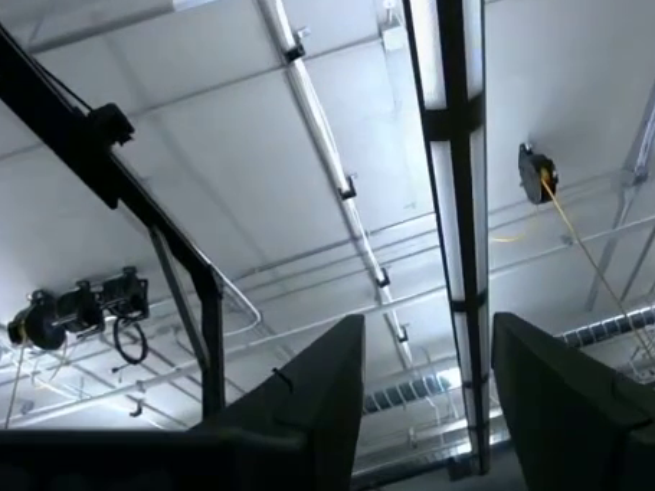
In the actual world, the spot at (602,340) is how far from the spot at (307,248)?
3.15 meters
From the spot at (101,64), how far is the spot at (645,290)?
4.75 meters
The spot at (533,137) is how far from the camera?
2.62 meters
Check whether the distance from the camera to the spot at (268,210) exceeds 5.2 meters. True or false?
false
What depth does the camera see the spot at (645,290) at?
4.24 meters
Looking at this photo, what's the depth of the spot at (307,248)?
3.14 meters
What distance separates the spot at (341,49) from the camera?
2.11 meters
